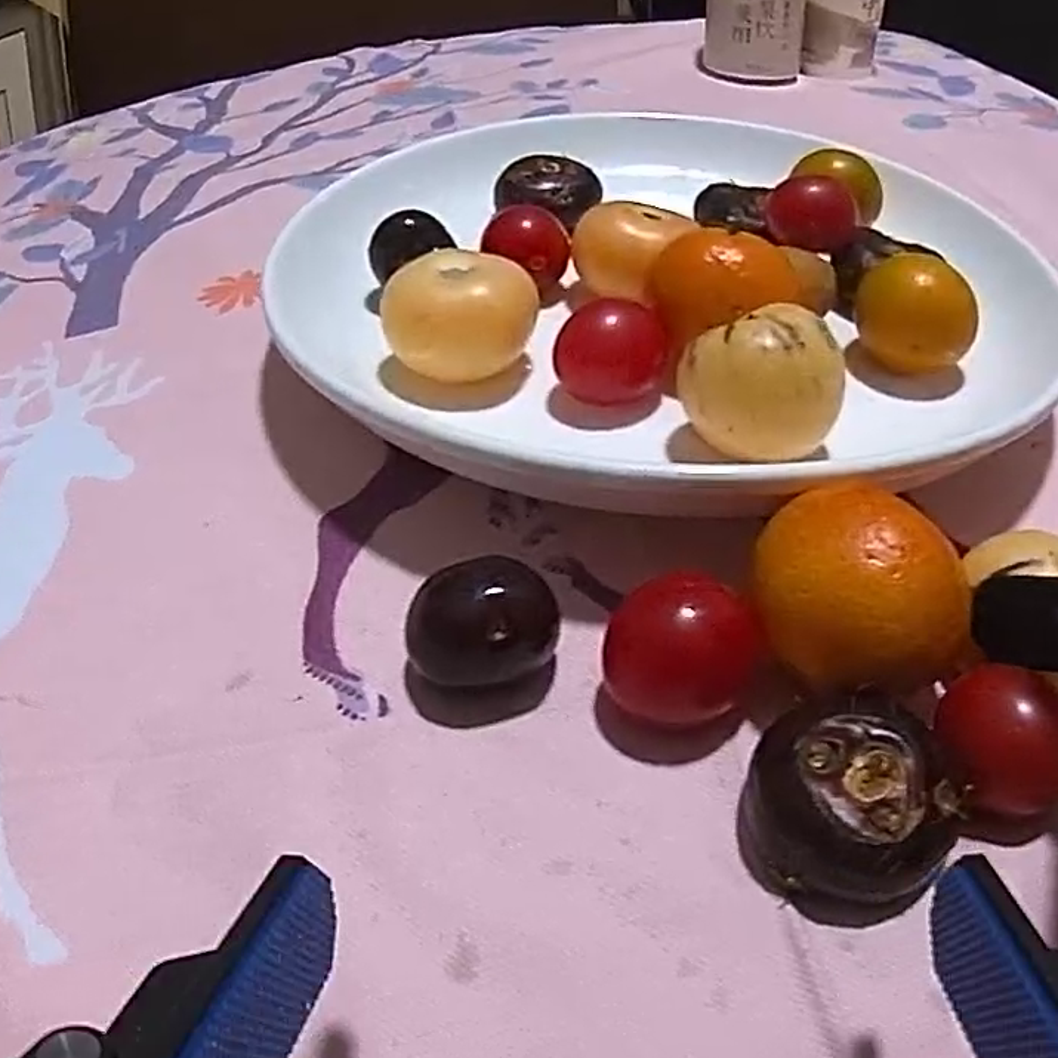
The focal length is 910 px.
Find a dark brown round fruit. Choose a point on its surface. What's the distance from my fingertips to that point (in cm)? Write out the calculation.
Where the fingertips would meet: at (629, 872), depth ~ 13.1 cm
Dark brown round fruit: at (853, 805), depth ~ 15.3 cm
Ahead = object depth - fingertip depth = 15.3 - 13.1 = 2.2 cm
Right of the fingertips ~ 3.9 cm
Down from the fingertips ~ -0.5 cm
Distance = sqrt(ahead**2 + right**2 + down**2) = sqrt(2.2**2 + 3.9**2 + (-0.5)**2) = 4.5 cm
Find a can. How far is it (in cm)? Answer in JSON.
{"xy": [755, 24], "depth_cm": 48.5}
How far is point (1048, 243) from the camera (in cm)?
36.6
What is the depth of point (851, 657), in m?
0.168
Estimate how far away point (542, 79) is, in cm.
50.0
